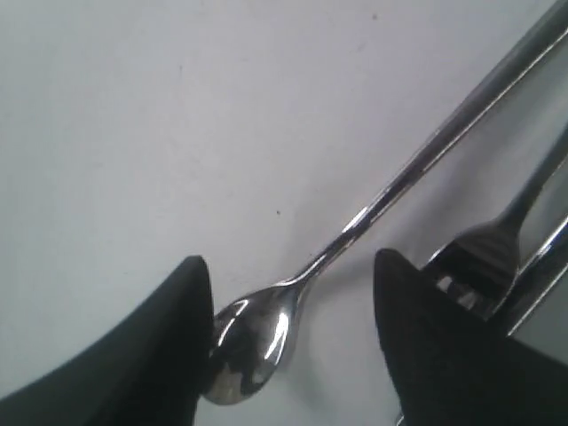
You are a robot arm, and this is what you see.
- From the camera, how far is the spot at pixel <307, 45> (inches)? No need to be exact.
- Roughly 6 inches from the viewpoint.
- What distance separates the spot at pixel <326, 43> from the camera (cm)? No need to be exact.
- 15 centimeters.
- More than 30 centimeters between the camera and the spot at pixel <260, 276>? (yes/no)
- no
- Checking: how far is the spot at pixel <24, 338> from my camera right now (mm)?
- It's roughly 197 millimeters from the lens.
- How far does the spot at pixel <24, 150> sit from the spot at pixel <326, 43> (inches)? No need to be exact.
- Estimated: 5 inches.
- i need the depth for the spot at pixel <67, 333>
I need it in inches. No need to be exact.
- It's about 7 inches away.
